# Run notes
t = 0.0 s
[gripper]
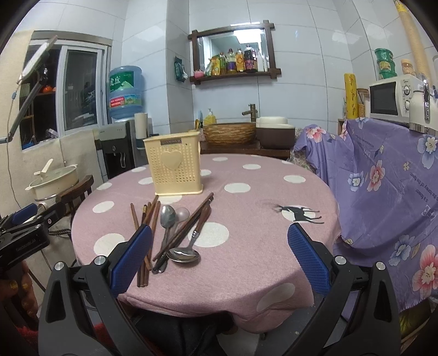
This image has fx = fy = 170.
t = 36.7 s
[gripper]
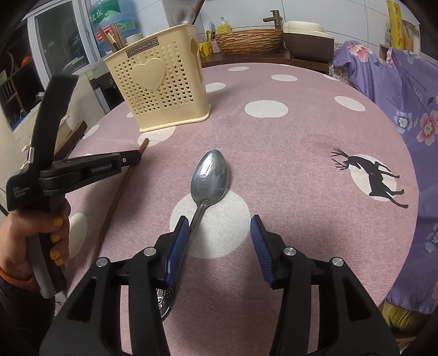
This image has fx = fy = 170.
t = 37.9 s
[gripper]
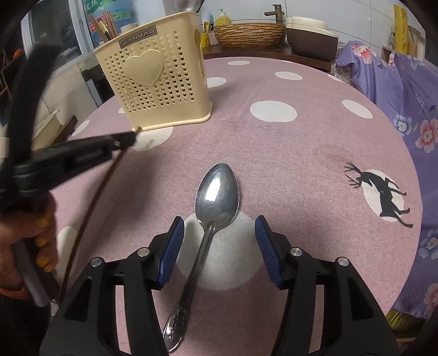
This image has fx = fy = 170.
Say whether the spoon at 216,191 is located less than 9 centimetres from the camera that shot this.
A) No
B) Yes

A)

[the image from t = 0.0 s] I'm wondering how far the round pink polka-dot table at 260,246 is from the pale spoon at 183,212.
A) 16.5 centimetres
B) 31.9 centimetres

A)

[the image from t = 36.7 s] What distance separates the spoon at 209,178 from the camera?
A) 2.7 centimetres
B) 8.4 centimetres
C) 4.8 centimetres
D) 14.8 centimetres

D)

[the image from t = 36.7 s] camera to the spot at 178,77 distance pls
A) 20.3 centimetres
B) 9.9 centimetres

A)

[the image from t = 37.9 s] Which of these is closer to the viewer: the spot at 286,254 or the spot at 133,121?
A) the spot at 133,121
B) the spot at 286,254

B)

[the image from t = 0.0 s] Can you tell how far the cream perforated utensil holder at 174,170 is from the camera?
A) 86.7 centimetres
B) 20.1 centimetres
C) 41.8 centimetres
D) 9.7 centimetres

C)

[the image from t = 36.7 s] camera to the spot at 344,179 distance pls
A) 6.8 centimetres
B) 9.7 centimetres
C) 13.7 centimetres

C)

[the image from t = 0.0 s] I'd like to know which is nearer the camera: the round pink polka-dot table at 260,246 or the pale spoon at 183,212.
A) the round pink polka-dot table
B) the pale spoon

A)

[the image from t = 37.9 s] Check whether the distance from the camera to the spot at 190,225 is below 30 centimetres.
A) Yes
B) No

A)

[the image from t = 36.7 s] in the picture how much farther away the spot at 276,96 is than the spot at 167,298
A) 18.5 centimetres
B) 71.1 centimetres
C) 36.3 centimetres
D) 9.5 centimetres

A)

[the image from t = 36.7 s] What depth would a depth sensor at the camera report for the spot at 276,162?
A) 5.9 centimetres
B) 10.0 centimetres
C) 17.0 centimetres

C)

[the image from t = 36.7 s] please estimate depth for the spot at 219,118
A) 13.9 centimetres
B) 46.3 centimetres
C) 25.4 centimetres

C)

